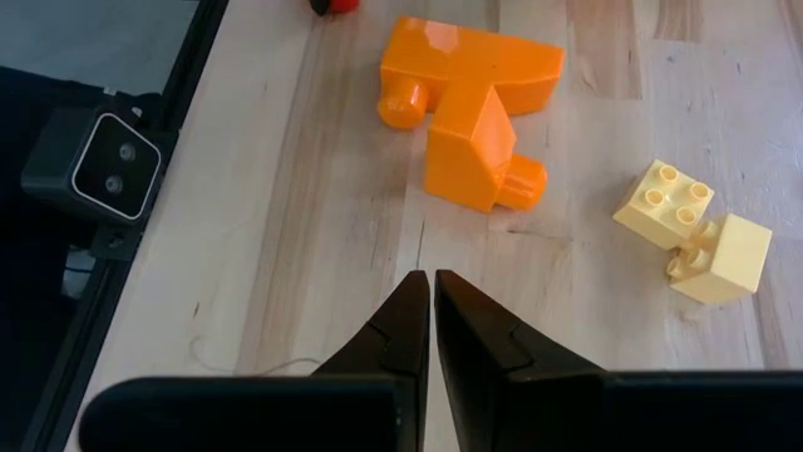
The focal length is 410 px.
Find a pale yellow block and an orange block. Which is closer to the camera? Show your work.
Pale yellow block: pixel (661, 209), depth ≈ 19.6 cm
Orange block: pixel (439, 54), depth ≈ 21.9 cm
Compare the depths: 19.6 < 21.9
Closer to the camera: pale yellow block
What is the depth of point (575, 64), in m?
0.252
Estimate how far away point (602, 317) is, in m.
0.199
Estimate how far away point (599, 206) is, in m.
0.219
